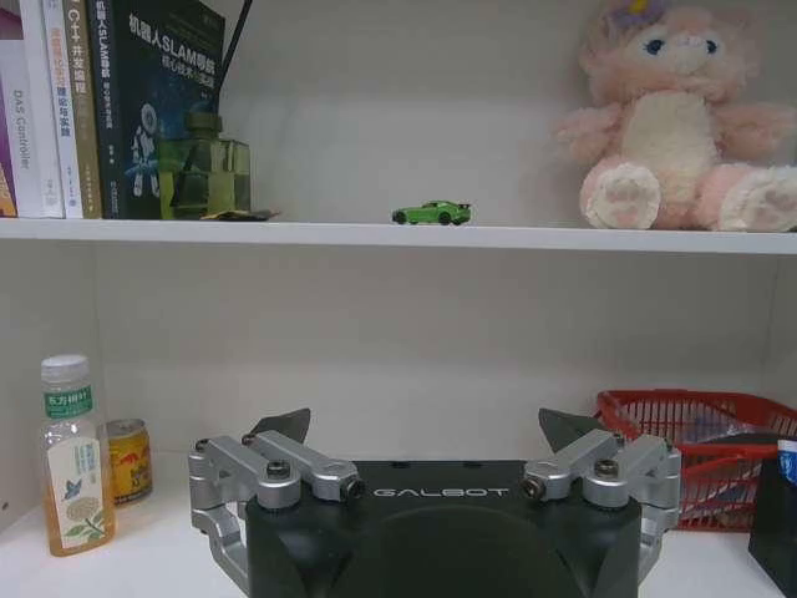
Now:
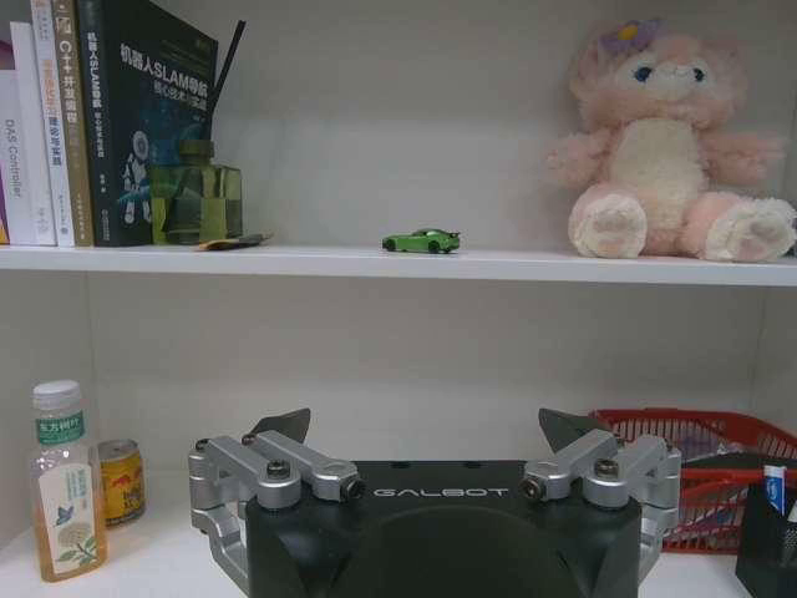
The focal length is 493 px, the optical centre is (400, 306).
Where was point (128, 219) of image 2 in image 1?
[137, 192]
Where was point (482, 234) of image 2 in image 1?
[494, 211]
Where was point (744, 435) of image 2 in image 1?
[754, 416]
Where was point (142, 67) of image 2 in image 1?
[150, 40]
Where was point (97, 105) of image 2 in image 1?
[106, 75]
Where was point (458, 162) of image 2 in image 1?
[467, 140]
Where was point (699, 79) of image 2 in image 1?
[711, 50]
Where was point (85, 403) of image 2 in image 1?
[93, 377]
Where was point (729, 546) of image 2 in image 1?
[741, 523]
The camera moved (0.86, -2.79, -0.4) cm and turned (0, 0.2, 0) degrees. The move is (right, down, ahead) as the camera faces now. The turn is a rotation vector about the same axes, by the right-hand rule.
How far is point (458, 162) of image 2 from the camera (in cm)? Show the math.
Match in image 1: (467, 140)
Lens distortion: small
Without the rotation = (467, 140) rotated by (0, -0.2, 0) degrees = (465, 140)
Shift in y = 140 - 162 = -22 px
Pixels from centre = 140 - 306 = -166 px
Depth = (focal length * move down - pixels from centre * move ahead) / shift = (493 * (-2.79) - (-166) * (-0.4)) / (-22) = (-1375.47 - 66.4) / (-22) = -1441.87 / (-22) = 65.5 cm
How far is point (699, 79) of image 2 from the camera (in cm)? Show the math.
Match in image 1: (711, 50)
Lens distortion: small
Without the rotation = (711, 50) rotated by (0, -0.2, 0) degrees = (709, 51)
Shift in y = 51 - 79 = -28 px
Pixels from centre = 51 - 306 = -255 px
Depth = (focal length * move down - pixels from centre * move ahead) / shift = (493 * (-2.79) - (-255) * (-0.4)) / (-28) = (-1375.47 - 102) / (-28) = -1477.47 / (-28) = 52.8 cm
